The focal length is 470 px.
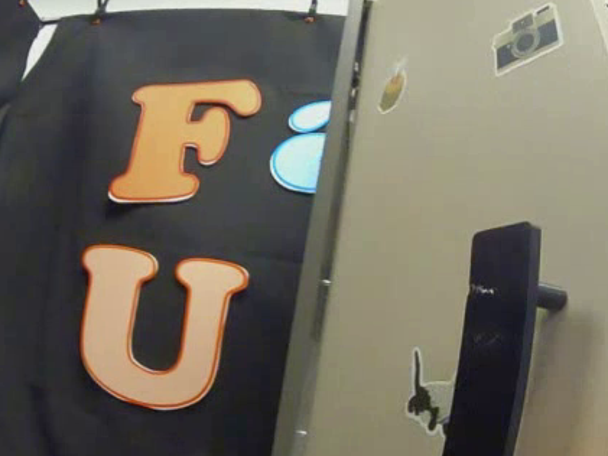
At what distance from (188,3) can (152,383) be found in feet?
3.601

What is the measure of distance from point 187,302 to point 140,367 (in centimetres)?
17.0

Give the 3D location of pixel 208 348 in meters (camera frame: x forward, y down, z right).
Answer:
(0.793, 0.244, -0.173)

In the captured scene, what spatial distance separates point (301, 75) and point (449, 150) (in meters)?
0.787

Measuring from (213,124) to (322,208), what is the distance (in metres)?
0.635

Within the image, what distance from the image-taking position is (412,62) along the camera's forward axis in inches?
12.76

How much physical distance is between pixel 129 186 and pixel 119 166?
62 mm

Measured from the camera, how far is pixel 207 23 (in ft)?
3.436

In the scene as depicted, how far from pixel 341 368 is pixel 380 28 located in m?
0.345

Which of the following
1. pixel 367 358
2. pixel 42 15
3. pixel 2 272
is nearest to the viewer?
pixel 367 358

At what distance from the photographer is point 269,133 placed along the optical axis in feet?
2.999

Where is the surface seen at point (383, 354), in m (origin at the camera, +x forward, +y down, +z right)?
(0.267, 0.086, 0.048)

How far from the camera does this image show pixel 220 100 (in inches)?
37.26

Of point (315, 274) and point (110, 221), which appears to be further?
point (110, 221)

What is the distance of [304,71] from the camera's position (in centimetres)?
97.0

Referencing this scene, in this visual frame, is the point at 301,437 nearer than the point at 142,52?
Yes

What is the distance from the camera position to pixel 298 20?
1.037 metres

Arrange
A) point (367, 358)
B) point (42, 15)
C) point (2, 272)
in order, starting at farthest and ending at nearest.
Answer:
point (42, 15), point (2, 272), point (367, 358)

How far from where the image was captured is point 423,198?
0.884 feet

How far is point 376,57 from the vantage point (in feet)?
1.292

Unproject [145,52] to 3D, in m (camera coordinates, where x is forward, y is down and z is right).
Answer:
(1.017, -0.494, -0.386)

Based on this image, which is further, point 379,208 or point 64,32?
point 64,32

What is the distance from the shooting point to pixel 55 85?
3.145 feet
